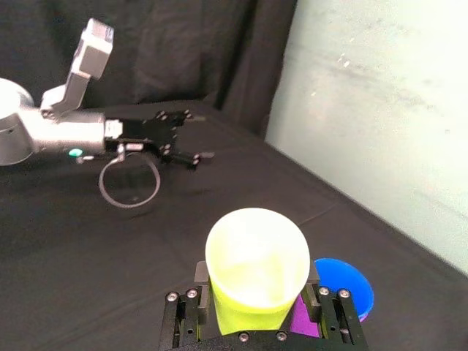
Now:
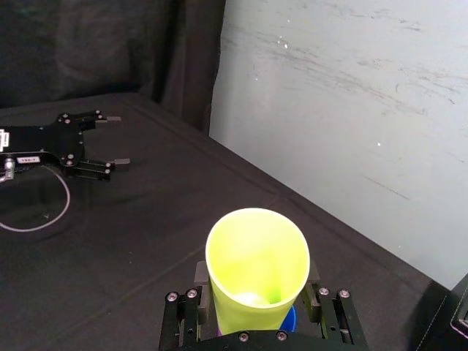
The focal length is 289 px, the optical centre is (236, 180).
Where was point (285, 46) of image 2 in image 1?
[346, 63]
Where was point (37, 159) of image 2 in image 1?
[141, 147]
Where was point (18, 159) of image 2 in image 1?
[127, 145]
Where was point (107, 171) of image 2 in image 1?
[196, 162]
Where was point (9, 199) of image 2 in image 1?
[104, 182]
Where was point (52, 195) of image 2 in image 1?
[137, 182]
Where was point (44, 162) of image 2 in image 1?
[144, 150]
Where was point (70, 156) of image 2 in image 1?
[167, 146]
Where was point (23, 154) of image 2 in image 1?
[132, 141]
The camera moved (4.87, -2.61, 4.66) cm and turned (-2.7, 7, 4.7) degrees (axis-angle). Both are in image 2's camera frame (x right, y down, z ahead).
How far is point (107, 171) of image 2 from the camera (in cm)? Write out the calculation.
In image 1: (196, 162)
Lens distortion: small
With the camera's turn undone = (196, 162) rotated by (2.7, -7, -4.7) degrees = (157, 153)
Parallax in x = 157 − 107 = 50 px
Pixels from centre = 157 − 236 = -79 px
Depth = (focal length × move right − pixels from centre × move ahead) / parallax = (289 × 4.87 − (-79) × 4.66) / 50 = (1407.43 − (-368.14)) / 50 = 1775.57 / 50 = 35.5 cm
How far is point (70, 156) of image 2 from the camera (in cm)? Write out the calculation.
In image 1: (167, 146)
Lens distortion: small
With the camera's turn undone = (167, 146) rotated by (2.7, -7, -4.7) degrees = (125, 138)
Parallax in x = 125 − 70 = 55 px
Pixels from centre = 125 − 236 = -111 px
Depth = (focal length × move right − pixels from centre × move ahead) / parallax = (289 × 4.87 − (-111) × 4.66) / 55 = (1407.43 − (-517.26)) / 55 = 1924.69 / 55 = 35.0 cm
